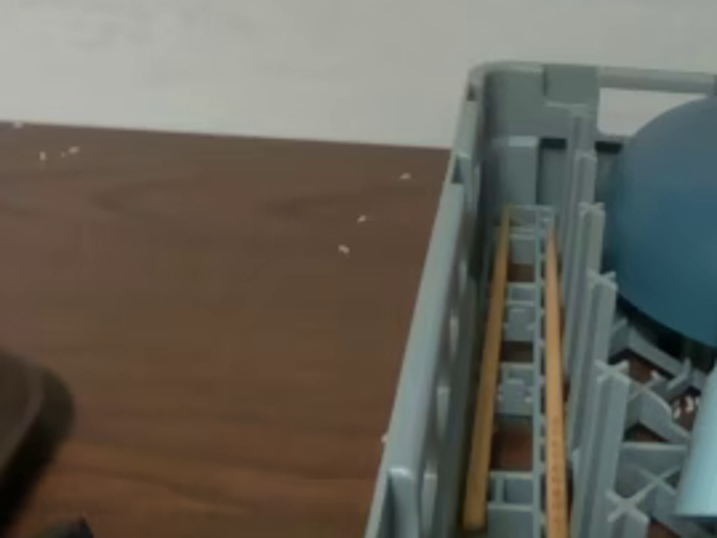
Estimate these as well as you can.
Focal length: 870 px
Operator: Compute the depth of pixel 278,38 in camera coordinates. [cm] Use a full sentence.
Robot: Pixel 278,38 has a depth from the camera of 59.0 cm.
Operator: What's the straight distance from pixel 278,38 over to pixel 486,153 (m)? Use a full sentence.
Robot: distance from pixel 278,38 to pixel 486,153 is roughly 0.200 m
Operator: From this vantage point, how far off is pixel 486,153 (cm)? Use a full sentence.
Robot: In camera coordinates, pixel 486,153 has a depth of 45.4 cm.
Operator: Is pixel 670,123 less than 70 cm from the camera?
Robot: yes
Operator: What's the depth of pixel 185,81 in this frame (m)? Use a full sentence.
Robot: From the viewpoint of this photo, pixel 185,81 is 0.619 m away.
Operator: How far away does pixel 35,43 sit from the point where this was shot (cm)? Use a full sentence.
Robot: Measured from the camera, pixel 35,43 is 63.0 cm away.
